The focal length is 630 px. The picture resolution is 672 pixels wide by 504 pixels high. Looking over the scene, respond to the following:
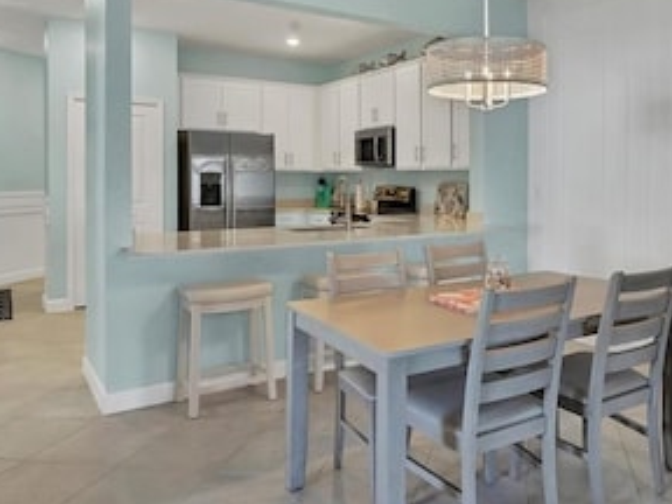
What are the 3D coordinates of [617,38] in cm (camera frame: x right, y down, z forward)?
(193, -147, 388)

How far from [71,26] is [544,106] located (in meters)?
4.32

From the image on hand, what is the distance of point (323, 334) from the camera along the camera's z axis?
7.81ft

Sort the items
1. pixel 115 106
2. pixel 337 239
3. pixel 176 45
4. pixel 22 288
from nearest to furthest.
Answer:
pixel 115 106, pixel 337 239, pixel 176 45, pixel 22 288

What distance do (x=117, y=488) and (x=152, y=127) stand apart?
4217mm

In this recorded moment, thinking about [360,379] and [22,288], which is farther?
[22,288]

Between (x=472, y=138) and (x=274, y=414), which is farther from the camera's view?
(x=472, y=138)

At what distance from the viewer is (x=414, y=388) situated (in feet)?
7.81

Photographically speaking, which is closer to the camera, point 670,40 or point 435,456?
point 435,456

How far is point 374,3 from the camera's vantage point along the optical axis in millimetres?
4006

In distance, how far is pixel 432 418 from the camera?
215 cm

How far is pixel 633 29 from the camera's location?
12.3ft

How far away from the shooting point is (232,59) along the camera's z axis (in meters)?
6.96

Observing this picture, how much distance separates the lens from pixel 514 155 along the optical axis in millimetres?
4683

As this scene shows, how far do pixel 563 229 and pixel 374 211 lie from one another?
2718 mm

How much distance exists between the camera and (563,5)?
4278 millimetres

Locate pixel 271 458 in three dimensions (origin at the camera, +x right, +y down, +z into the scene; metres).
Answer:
(-0.24, 0.89, 3.00)

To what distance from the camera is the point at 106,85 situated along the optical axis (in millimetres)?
3487

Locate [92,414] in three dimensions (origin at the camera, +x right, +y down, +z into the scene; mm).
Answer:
(-1192, 808, 3713)

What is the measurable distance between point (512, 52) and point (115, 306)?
96.2 inches

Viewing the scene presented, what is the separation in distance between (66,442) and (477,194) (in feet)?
9.76

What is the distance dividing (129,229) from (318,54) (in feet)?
13.0

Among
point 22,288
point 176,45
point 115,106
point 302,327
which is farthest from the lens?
point 22,288
